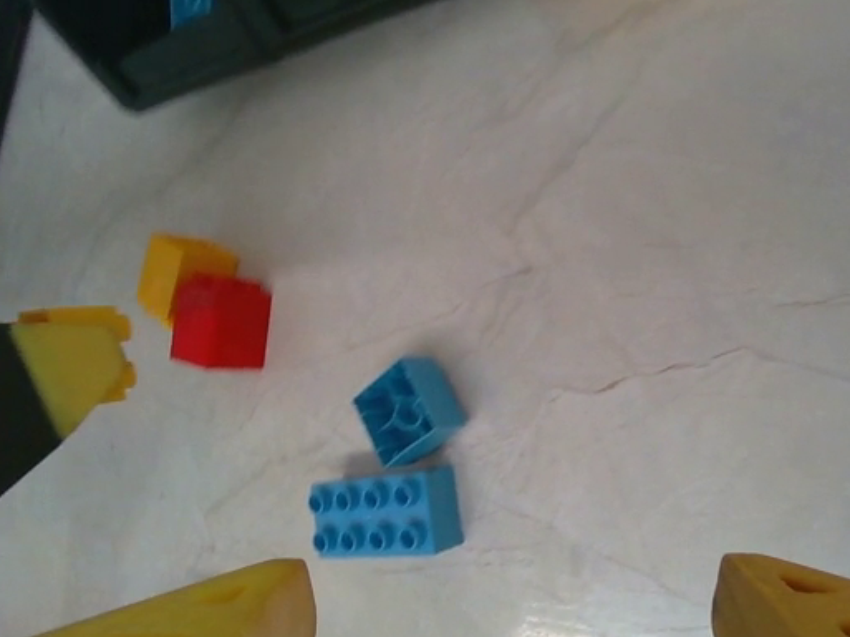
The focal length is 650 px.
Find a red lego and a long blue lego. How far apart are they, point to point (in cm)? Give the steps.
Red lego: at (219, 311), depth ~ 30.1 cm
Long blue lego: at (385, 515), depth ~ 25.6 cm
Offset in the image plane ~ 11.9 cm
Depth offset = 30.1 - 25.6 = 4.5 cm
Distance = sqrt(offset in the image plane**2 + depth offset**2) = sqrt(11.9**2 + 4.5**2) = 12.7 cm
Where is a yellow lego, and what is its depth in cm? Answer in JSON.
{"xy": [174, 257], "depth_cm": 31.6}
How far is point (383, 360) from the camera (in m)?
0.28
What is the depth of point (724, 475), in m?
0.20
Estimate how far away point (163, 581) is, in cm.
37.1
